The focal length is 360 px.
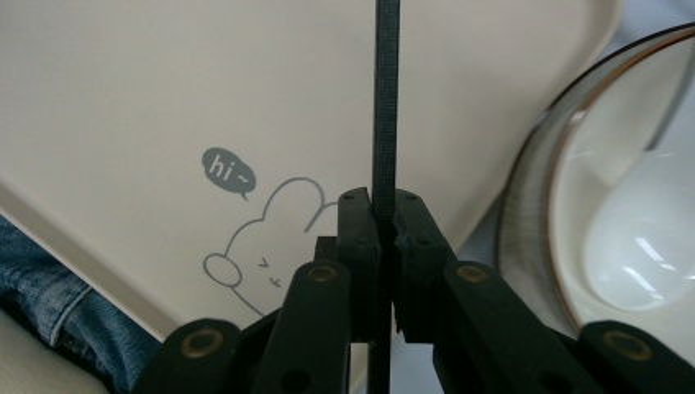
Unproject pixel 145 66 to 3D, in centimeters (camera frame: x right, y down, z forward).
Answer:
(-10.7, -6.9, 18.8)

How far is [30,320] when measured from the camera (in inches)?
8.13

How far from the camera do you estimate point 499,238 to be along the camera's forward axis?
14.6 centimetres

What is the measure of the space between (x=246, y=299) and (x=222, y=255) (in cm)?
2.6

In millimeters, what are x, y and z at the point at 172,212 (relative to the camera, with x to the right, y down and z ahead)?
(-91, 8, 186)

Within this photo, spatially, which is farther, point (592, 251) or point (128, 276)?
point (128, 276)

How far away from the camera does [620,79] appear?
0.101 metres

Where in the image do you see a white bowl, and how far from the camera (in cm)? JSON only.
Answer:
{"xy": [640, 237], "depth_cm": 13.4}

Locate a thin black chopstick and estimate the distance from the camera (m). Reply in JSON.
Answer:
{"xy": [386, 97], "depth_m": 0.084}

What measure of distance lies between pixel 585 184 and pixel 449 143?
0.060 m

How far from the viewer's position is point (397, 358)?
0.175 metres

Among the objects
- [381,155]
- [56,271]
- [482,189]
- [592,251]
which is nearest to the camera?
[381,155]

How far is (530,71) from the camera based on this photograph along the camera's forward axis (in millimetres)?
166

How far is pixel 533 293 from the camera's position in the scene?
12.5 centimetres

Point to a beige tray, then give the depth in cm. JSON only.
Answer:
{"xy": [164, 97], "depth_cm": 18.7}

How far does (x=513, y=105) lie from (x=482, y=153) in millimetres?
26

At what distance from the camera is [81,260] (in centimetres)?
18.6

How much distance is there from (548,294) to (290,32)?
0.532 feet

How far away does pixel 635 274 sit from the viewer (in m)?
0.138

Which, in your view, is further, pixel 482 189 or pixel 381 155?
pixel 482 189

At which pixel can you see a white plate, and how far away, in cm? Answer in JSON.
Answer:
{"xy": [525, 222], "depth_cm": 11.9}
